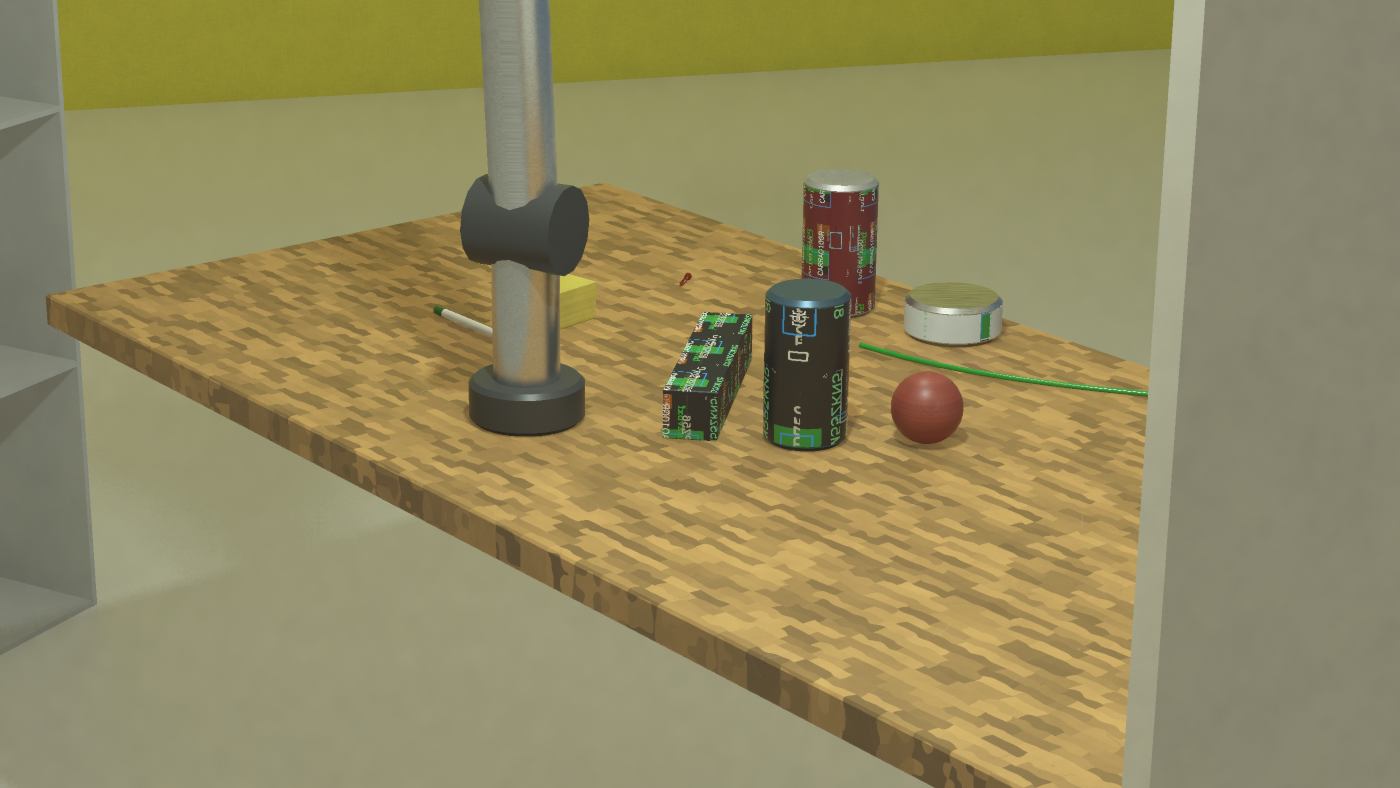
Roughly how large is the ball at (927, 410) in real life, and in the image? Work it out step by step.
Real span ≈ 5.6 cm
Edge pixels: (927, 371), (927, 443)
Apparent span = 443 - 371 = 72 px
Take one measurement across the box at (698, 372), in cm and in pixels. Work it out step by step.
Real span ≈ 5.6 cm
Edge pixels: (677, 363), (738, 389)
Apparent span = √((738 - 677)² + (389 - 363)²) = 66 px
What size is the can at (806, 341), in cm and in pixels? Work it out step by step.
Real span ≈ 13.2 cm
Edge pixels: (804, 450), (808, 279)
Apparent span = √((808 - 804)² + (450 - 279)²) = 171 px
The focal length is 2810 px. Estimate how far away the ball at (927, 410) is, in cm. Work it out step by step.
Distance from the camera = focal length · real span / apparent span = 2810 · 5.6 / 72 = 218.6 cm
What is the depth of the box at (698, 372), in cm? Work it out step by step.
Distance from the camera = focal length · real span / apparent span = 2810 · 5.6 / 66 = 238.4 cm
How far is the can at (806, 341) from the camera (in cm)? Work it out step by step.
Distance from the camera = focal length · real span / apparent span = 2810 · 13.2 / 171 = 216.9 cm
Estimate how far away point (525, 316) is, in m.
2.185
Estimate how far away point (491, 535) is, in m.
2.042
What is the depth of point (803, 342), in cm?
214.4
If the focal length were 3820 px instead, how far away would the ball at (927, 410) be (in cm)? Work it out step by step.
Distance from the camera = focal length · real span / apparent span = 3820 · 5.6 / 72 = 297.1 cm
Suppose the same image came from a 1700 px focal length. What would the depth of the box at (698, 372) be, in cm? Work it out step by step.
Distance from the camera = focal length · real span / apparent span = 1700 · 5.6 / 66 = 144.2 cm
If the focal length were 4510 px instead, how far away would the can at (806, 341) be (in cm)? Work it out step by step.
Distance from the camera = focal length · real span / apparent span = 4510 · 13.2 / 171 = 348.1 cm
